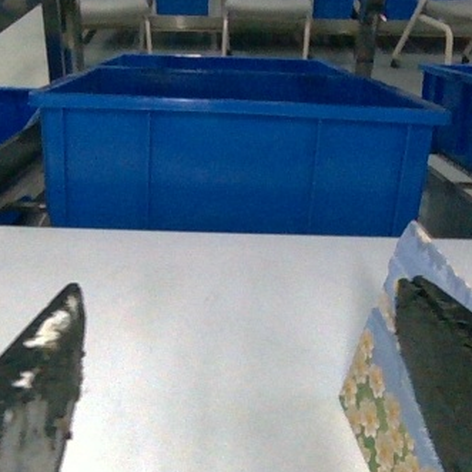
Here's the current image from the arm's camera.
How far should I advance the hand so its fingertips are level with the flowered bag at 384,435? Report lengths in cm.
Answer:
14.4
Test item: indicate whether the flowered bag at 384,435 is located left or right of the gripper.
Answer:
right
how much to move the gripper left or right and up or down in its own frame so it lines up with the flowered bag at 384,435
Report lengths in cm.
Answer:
right: 10.8 / down: 24.9
